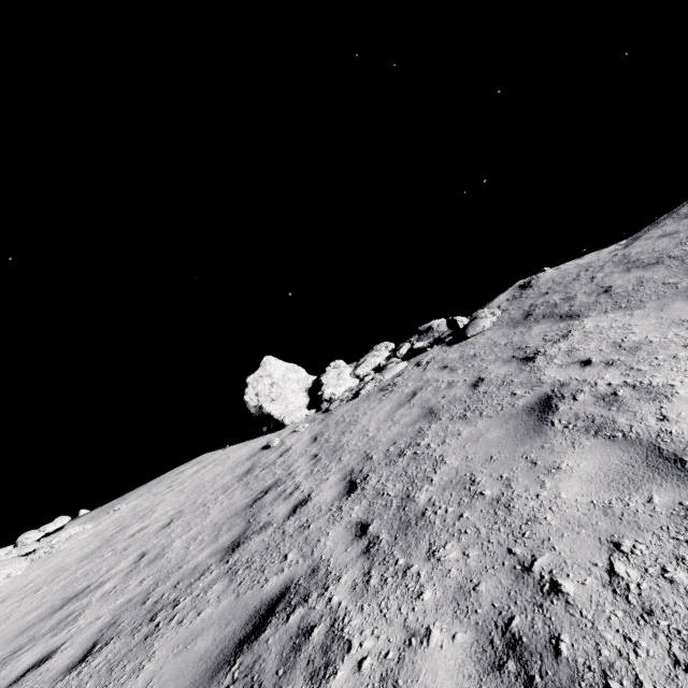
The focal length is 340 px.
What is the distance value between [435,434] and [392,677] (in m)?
3.71

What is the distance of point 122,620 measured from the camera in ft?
16.6

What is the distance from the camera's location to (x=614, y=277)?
8422 millimetres

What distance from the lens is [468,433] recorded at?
5102mm

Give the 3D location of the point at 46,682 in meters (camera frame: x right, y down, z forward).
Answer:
(-3.75, 4.27, 4.34)

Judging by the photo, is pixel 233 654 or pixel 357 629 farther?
pixel 233 654

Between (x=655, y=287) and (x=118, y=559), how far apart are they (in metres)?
12.6

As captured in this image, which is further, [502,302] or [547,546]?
[502,302]

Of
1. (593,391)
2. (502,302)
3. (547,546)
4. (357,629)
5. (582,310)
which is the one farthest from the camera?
(502,302)

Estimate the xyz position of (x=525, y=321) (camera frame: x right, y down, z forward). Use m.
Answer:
(4.92, -0.60, 9.34)

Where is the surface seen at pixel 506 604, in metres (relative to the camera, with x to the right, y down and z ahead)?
(1.12, 1.79, 2.36)

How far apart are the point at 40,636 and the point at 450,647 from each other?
288 inches

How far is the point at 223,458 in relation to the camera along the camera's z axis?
42.9 feet

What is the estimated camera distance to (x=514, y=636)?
2.14 metres

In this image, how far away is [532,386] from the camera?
5.41 m

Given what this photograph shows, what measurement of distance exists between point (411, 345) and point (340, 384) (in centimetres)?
328

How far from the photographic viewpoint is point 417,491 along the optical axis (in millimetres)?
4359

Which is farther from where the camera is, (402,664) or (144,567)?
(144,567)

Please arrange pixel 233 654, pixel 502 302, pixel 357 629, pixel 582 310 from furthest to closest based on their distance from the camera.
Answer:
pixel 502 302 > pixel 582 310 > pixel 233 654 > pixel 357 629

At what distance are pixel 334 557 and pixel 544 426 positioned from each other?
2925mm

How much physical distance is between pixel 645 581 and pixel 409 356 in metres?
11.5

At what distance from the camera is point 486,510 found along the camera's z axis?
335cm

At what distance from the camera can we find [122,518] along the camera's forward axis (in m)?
10.8
